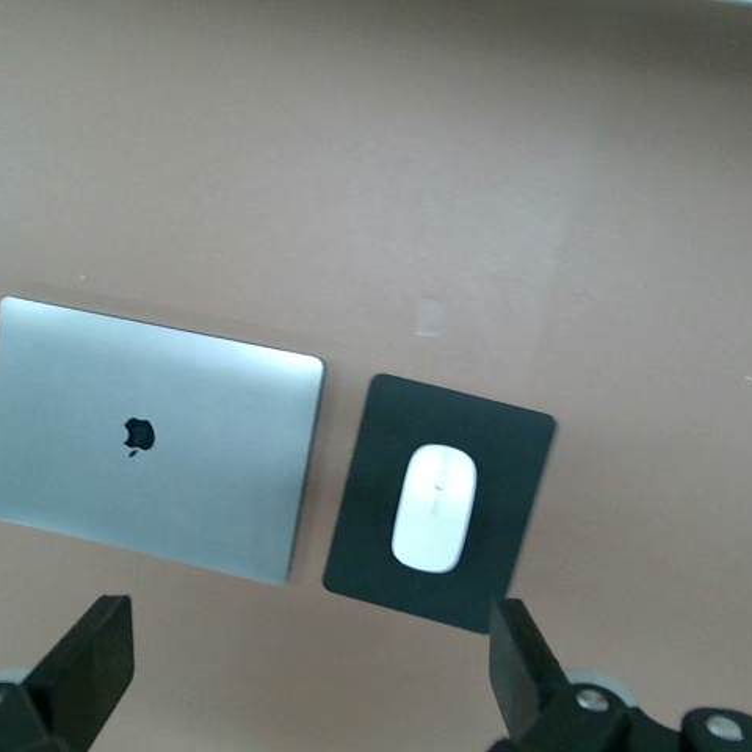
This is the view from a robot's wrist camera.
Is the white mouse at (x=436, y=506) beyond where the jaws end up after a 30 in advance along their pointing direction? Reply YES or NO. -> NO
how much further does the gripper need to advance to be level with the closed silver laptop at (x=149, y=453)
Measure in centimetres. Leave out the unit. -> 38.4
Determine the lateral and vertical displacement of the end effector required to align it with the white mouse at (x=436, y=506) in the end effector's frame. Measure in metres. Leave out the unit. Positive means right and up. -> (0.084, -0.079)
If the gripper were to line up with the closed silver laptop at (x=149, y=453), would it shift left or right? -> left
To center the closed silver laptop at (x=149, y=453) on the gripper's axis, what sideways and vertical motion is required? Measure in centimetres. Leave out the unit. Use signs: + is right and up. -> (-17.3, -3.6)
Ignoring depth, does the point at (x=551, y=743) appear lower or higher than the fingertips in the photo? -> lower
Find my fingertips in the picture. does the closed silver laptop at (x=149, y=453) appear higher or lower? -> higher
